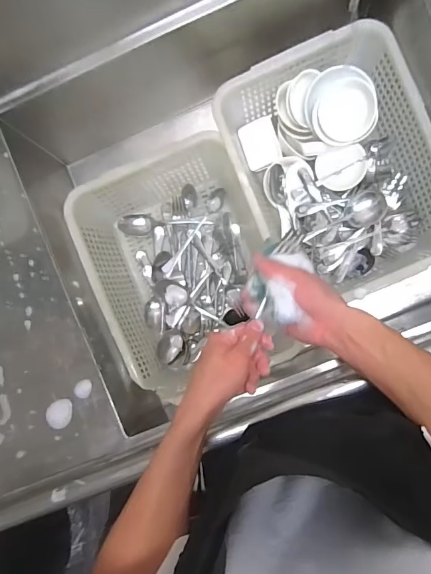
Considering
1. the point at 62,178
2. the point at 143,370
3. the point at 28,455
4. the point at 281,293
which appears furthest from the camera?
the point at 62,178

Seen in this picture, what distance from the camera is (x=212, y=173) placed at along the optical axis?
768 millimetres

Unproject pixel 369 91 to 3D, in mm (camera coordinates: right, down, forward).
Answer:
(243, -300, 655)

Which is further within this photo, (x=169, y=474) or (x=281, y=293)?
(x=281, y=293)

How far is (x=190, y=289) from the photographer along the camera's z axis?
779 millimetres

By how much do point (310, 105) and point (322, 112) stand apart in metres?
0.026

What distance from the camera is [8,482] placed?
61.1 cm

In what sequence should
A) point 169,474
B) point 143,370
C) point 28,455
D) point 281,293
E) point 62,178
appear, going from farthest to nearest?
point 62,178
point 143,370
point 28,455
point 281,293
point 169,474

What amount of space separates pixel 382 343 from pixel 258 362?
14.6 centimetres

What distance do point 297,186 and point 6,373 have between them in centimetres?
56.8

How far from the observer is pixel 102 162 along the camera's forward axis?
86.4 centimetres

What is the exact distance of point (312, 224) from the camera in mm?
736

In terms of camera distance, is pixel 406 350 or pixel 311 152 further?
pixel 311 152

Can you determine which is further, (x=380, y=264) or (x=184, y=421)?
(x=380, y=264)

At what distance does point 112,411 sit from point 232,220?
405 millimetres

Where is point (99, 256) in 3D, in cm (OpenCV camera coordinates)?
(-20.2, -4.9, 74.0)

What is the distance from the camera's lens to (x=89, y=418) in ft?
1.954

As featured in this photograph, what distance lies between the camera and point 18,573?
0.735 m

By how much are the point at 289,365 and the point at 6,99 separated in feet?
1.935

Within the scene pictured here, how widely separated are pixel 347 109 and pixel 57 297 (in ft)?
1.762

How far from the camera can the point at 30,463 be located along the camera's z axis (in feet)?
2.005

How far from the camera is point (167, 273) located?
0.792 meters

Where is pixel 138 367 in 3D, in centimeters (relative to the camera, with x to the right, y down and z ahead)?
(-12.9, 14.0, 69.1)
